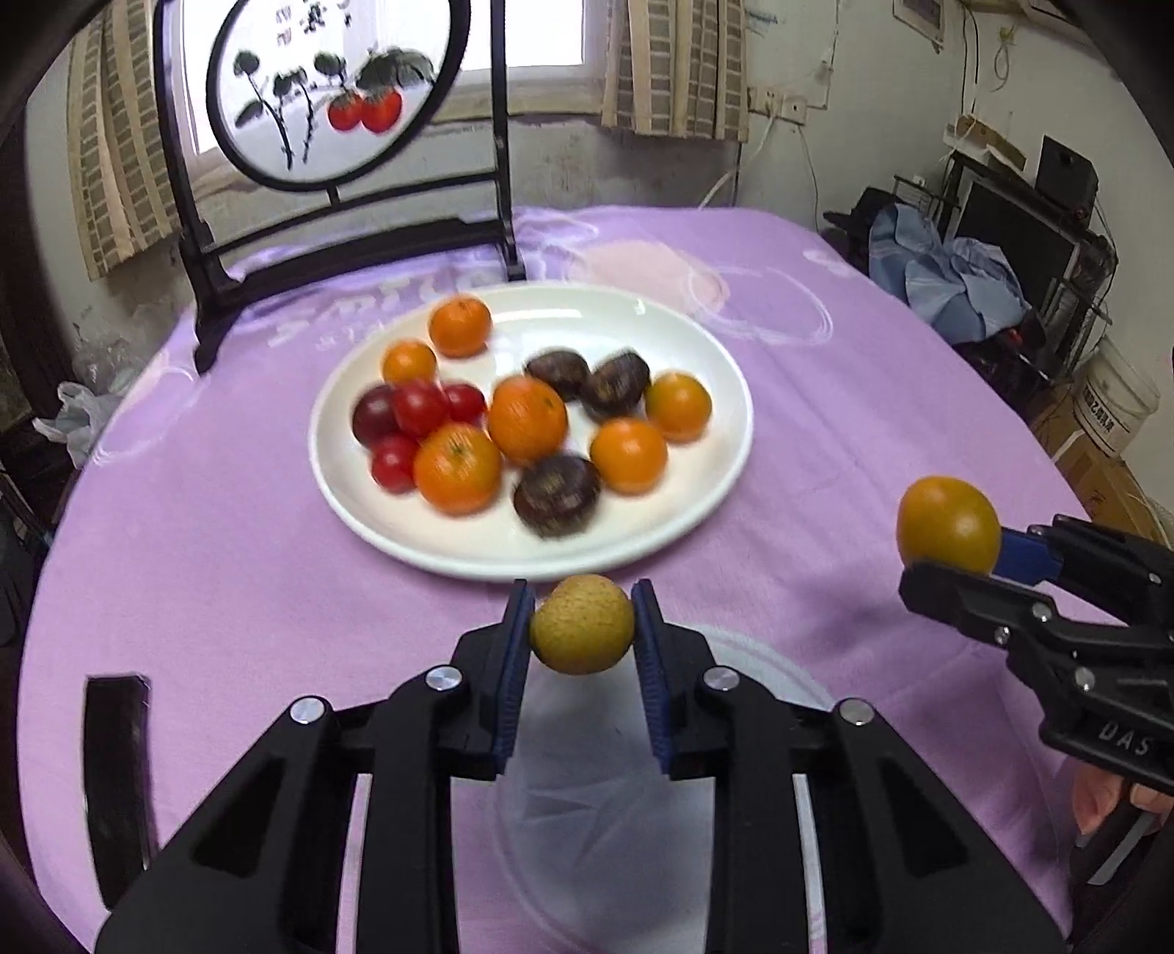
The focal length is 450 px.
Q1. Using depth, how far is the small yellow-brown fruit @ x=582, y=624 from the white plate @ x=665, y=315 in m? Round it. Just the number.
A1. 0.26

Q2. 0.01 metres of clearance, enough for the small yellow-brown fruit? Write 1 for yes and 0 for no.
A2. 0

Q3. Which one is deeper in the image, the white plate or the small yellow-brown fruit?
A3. white plate

